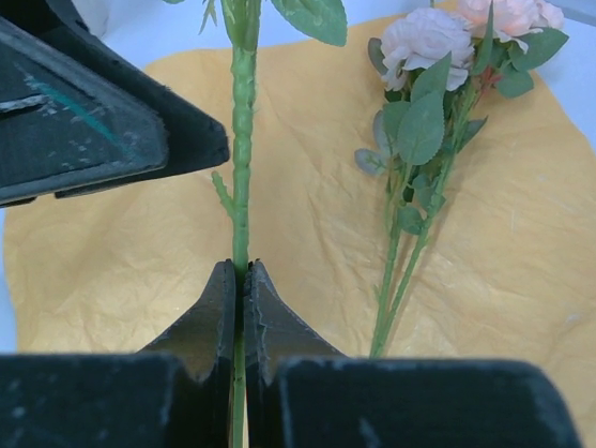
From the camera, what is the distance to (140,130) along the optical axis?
0.365 feet

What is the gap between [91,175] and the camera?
11.4 centimetres

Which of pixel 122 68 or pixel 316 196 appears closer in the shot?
pixel 122 68

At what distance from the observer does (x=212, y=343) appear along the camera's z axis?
0.081 metres

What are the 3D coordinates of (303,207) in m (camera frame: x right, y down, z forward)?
(0.003, -0.014, 0.401)

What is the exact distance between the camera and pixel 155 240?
1.226 feet

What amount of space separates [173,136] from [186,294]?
23.3cm

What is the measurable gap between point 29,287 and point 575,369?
413 mm

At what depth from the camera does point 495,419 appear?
0.110ft

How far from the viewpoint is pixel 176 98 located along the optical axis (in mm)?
151

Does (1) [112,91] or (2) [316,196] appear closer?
(1) [112,91]

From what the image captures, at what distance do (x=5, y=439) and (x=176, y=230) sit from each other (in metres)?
0.358

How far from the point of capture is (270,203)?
40.1 cm

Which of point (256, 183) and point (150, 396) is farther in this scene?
point (256, 183)

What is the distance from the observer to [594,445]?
1.011 feet

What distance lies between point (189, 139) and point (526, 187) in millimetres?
349

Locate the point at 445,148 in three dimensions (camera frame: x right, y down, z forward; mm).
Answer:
(112, -58, 370)

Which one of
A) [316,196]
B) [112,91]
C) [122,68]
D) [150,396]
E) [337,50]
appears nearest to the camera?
[150,396]

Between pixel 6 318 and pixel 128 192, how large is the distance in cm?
14.5

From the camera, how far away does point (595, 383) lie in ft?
1.088

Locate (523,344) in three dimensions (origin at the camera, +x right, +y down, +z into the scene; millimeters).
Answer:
(161, 86, 352)

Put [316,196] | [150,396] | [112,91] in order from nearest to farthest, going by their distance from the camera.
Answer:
[150,396], [112,91], [316,196]
